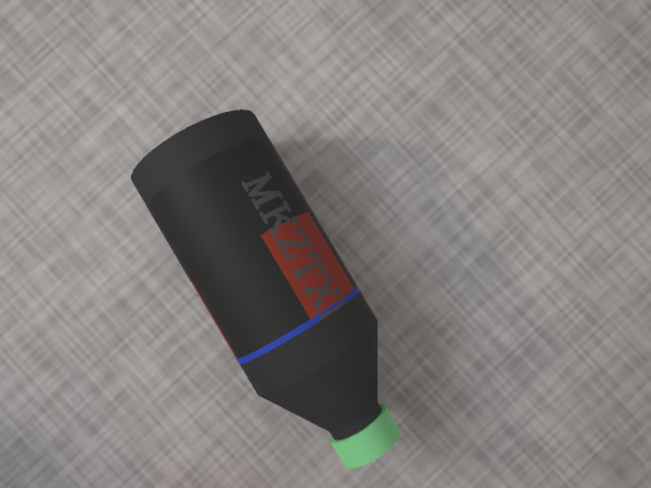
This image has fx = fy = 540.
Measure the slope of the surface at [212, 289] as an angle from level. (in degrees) About 43 deg
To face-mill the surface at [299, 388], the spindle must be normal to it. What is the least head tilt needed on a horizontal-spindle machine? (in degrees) About 53 deg
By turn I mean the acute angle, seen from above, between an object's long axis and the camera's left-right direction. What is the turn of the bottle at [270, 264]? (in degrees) About 59 deg
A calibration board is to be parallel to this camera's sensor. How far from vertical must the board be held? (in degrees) About 88 deg
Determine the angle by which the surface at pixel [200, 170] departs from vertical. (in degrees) About 90 deg
